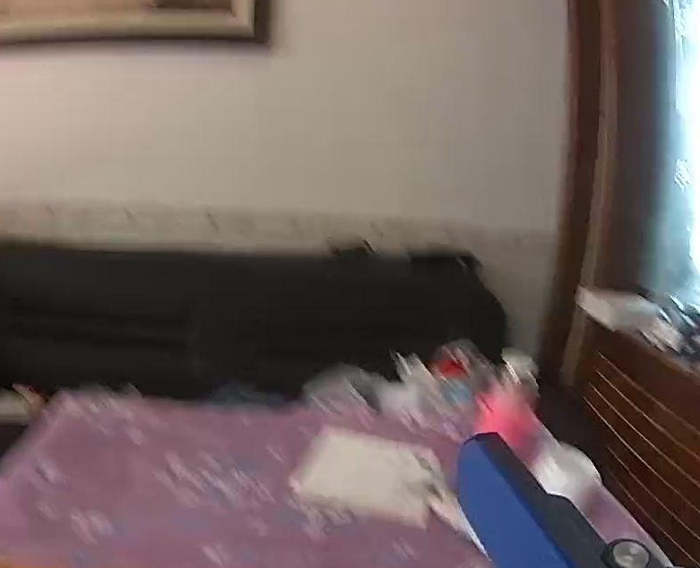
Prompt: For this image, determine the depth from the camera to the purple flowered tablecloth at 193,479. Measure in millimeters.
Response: 729

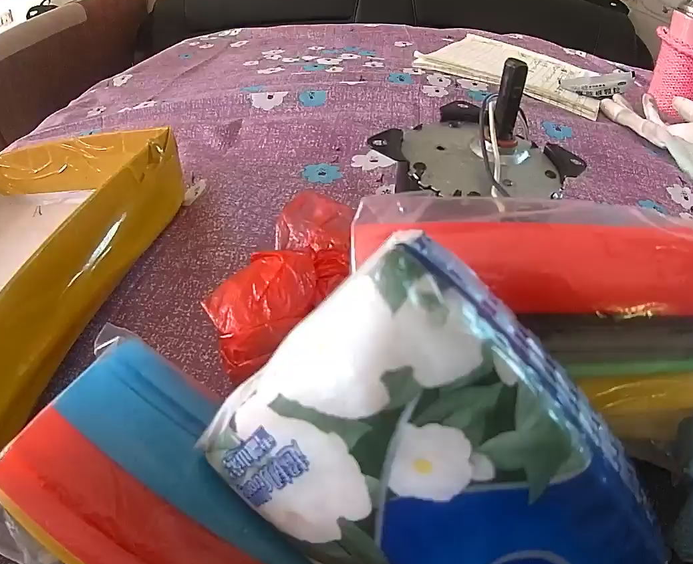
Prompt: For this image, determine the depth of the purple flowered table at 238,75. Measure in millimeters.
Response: 371

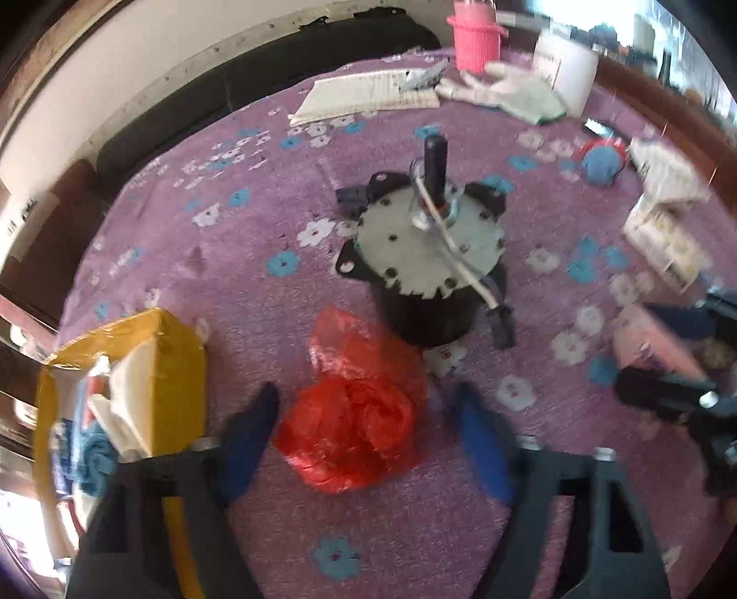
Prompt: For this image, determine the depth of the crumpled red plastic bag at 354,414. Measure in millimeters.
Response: 94

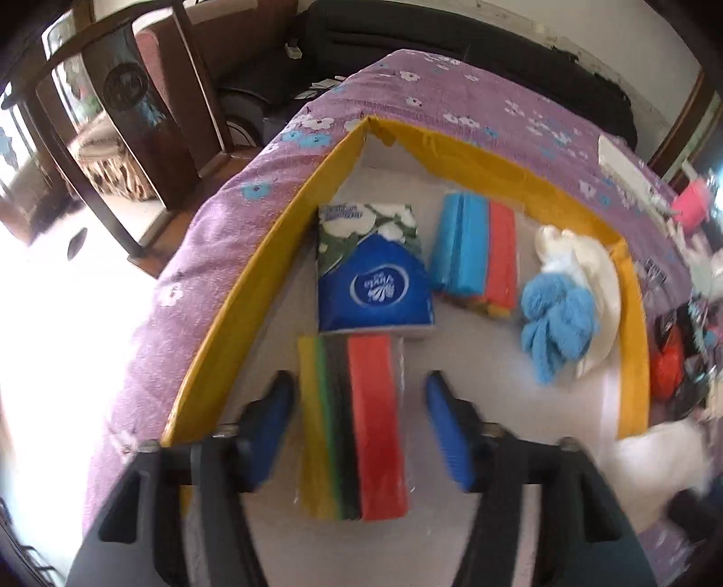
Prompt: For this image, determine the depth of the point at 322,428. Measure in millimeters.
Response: 103

